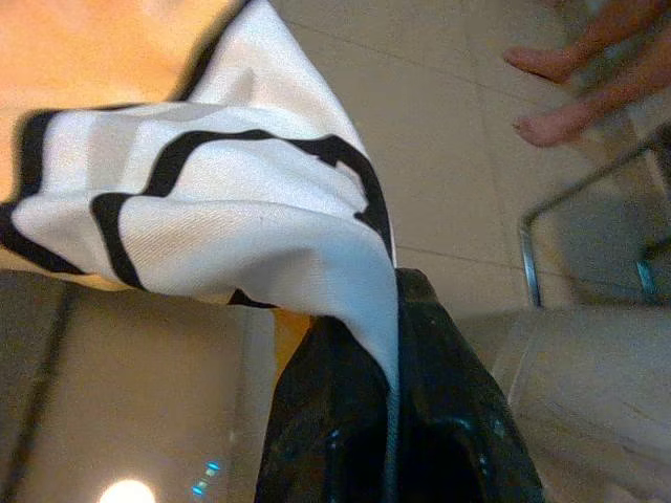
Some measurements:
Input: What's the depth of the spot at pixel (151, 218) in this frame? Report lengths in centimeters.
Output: 7.5 centimeters
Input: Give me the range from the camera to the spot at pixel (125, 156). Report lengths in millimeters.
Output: 94 millimeters
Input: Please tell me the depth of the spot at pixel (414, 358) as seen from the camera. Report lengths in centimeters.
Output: 6.3 centimeters
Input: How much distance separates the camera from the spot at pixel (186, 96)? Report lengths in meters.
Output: 0.125 meters
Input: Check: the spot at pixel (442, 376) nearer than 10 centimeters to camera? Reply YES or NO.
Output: YES
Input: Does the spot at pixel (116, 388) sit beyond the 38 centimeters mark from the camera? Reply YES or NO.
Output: YES
